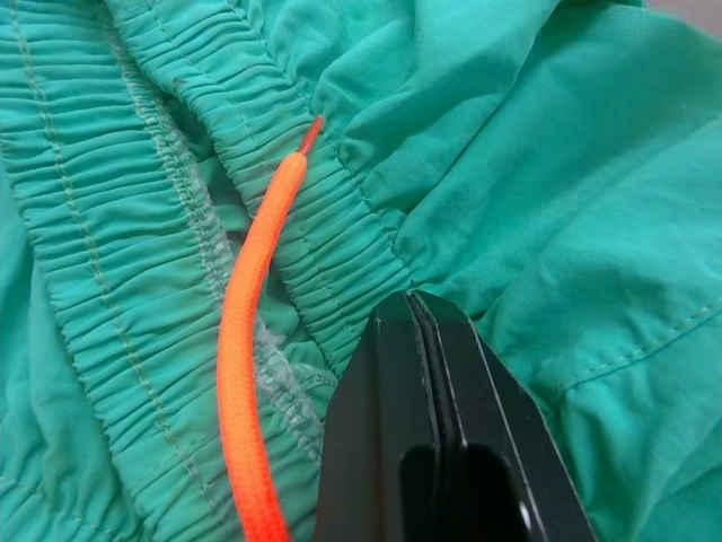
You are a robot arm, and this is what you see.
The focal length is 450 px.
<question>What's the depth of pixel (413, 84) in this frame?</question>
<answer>around 96 millimeters</answer>
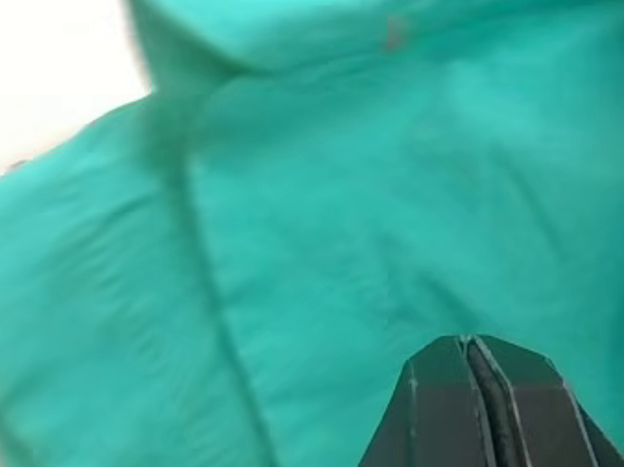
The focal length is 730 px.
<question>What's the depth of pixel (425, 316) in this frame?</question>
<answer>around 108 millimeters</answer>
